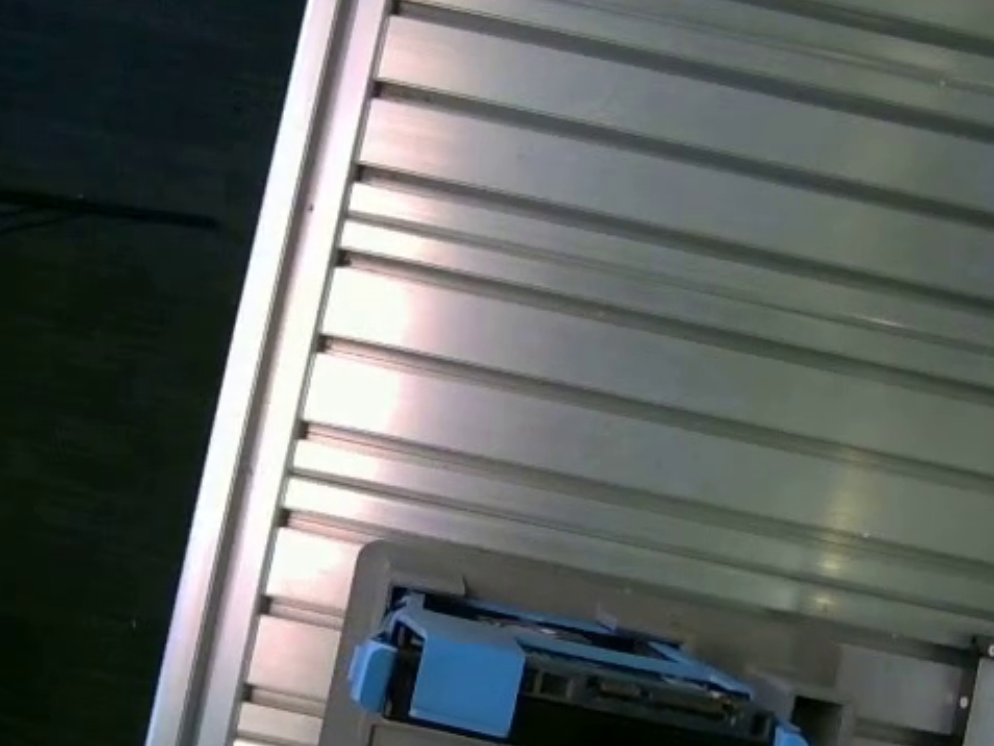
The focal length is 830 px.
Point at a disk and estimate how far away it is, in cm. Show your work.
Location: (588, 694)
Opposite edges: (354, 648), (805, 739)
Size in pixels = sqrt((805 - 354)^2 + (739 - 648)^2) = 460 px
Actual size ≈ 11.5 cm
Distance from the camera = focal length * actual size / size in pixels = 830 * 11.5 / 460 = 20.8 cm
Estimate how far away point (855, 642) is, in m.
0.37
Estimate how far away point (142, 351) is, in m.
1.19
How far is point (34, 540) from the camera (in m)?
1.18
